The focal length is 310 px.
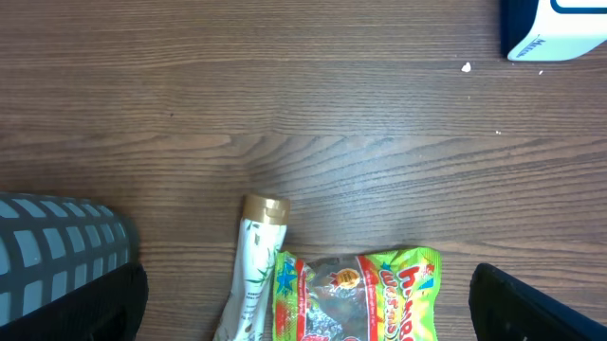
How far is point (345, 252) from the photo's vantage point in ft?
1.144

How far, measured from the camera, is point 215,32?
0.363 meters

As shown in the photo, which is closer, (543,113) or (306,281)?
(306,281)

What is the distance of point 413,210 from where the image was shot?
0.352 meters

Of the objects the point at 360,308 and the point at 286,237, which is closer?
the point at 360,308

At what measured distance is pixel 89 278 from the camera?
0.236 m

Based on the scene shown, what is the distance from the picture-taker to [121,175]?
35.1 cm

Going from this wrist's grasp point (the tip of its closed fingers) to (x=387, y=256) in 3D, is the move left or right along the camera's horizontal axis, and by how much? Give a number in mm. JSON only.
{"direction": "right", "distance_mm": 89}

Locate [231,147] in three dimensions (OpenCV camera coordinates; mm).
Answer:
(-84, -28, 354)

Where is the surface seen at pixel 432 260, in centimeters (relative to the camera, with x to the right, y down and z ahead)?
(12.8, 9.1, 31.1)

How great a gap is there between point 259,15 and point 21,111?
0.299 meters

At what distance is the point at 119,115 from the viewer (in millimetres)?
355

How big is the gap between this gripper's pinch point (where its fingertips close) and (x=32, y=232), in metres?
0.201

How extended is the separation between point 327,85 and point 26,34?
0.361 m

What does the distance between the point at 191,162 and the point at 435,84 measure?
29.9 centimetres

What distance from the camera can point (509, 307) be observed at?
0.070m

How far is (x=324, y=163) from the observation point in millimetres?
355

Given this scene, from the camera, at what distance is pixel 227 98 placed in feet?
1.174

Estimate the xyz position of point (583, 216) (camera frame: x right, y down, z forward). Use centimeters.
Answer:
(32.3, 5.3, 35.4)

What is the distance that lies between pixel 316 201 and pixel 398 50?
8.00 inches

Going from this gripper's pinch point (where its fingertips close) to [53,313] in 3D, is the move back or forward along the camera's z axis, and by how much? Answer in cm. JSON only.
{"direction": "back", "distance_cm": 2.8}

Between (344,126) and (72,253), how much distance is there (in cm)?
27.8

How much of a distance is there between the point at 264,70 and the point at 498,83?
27.8 cm

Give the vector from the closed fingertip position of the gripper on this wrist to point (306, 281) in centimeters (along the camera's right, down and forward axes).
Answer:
(0.2, 7.7, 21.3)

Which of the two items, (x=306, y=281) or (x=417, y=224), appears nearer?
(x=306, y=281)
